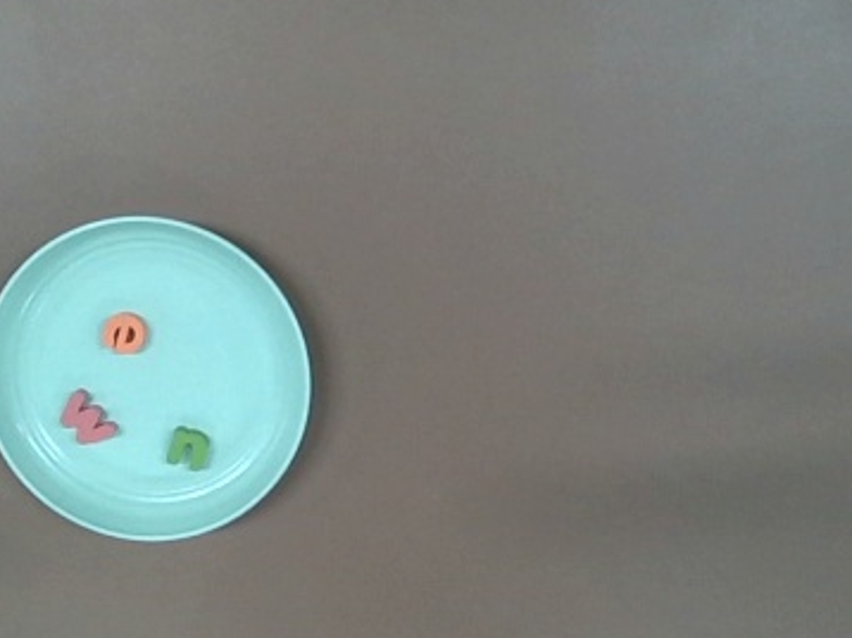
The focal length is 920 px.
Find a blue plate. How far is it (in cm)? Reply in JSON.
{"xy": [222, 367], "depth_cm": 56.0}
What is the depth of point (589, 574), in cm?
57.6
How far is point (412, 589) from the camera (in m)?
0.59
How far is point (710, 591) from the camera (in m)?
0.57
